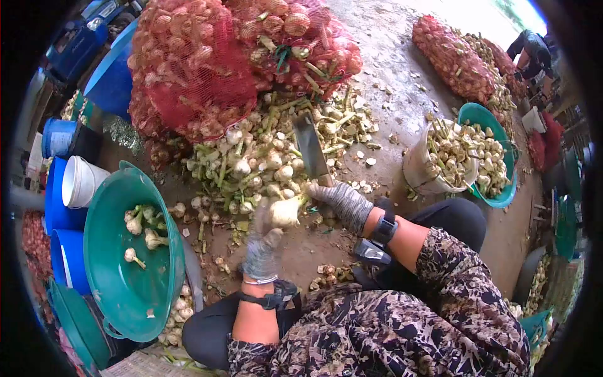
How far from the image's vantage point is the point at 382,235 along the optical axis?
29.9cm

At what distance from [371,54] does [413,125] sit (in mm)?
509

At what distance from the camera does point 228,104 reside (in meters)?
0.519

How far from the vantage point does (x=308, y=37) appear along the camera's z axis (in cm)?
38.0

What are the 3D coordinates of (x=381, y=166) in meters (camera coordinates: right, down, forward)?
(0.327, -0.106, 0.751)

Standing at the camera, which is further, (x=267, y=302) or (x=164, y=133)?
(x=164, y=133)

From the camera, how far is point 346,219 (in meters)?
0.333

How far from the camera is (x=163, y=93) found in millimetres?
405

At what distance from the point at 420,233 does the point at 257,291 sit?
1.018ft

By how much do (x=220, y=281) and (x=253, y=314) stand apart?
493 mm

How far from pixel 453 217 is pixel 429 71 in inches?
40.63

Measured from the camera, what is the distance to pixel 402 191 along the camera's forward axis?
735mm

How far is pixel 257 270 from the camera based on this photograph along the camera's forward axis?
1.035 feet

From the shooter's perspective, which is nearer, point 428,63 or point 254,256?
point 254,256

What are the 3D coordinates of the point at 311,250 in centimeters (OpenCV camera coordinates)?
(3.4, 22.1, 71.1)

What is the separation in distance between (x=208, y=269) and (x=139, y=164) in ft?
2.556

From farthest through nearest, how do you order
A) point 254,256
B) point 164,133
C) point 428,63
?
1. point 428,63
2. point 164,133
3. point 254,256

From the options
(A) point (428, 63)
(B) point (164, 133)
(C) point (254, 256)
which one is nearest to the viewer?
(C) point (254, 256)

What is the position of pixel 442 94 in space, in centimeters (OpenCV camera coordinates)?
(81.4, -56.8, 79.8)

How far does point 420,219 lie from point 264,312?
1.271 ft

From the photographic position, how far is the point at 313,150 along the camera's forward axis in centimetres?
36.9

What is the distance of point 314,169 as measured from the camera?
1.229ft

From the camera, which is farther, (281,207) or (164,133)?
(164,133)
